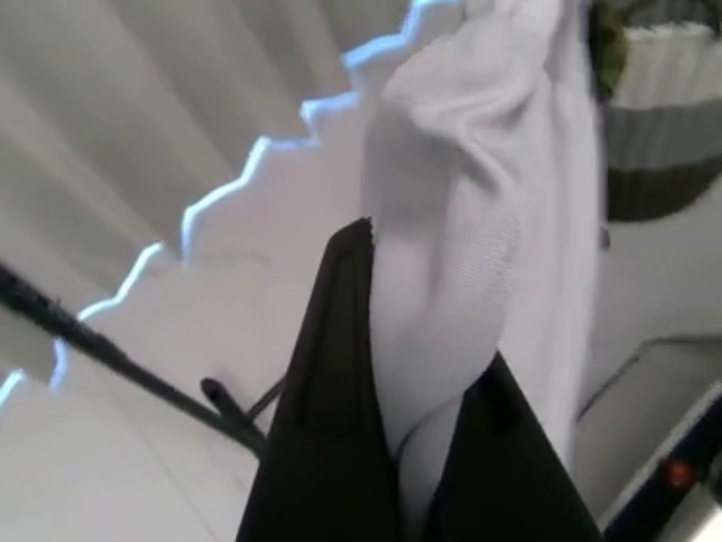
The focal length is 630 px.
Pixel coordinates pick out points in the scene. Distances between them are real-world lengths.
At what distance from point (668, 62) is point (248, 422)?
92.3 centimetres

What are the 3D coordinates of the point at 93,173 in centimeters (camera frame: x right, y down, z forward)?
(-55.6, -20.3, 127.7)

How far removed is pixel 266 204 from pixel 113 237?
1.176 feet

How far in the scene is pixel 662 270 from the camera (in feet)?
3.784

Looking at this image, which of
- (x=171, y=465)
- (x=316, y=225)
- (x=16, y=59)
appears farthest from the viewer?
(x=316, y=225)

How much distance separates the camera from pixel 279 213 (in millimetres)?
1464

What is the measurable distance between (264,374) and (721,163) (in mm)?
904

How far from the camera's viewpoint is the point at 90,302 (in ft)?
4.779

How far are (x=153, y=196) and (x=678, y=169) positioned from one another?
41.46 inches

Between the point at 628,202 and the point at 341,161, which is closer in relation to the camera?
the point at 628,202

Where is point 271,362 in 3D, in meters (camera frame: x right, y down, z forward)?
(-0.181, 0.186, 1.275)

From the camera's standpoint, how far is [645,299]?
1.136 metres

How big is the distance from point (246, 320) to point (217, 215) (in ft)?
1.016

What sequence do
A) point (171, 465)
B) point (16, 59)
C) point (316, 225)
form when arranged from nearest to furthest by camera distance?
1. point (16, 59)
2. point (171, 465)
3. point (316, 225)

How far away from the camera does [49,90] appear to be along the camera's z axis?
44.22 inches

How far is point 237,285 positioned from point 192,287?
11.3 cm

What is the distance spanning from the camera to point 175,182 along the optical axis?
144.2 cm

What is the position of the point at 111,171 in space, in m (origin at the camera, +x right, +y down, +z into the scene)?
(-0.527, -0.210, 1.299)

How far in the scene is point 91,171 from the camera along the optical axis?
1271mm

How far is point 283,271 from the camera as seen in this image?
4.533ft

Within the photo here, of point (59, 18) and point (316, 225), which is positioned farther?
point (316, 225)

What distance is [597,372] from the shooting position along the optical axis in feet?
3.558

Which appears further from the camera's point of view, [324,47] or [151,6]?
[324,47]
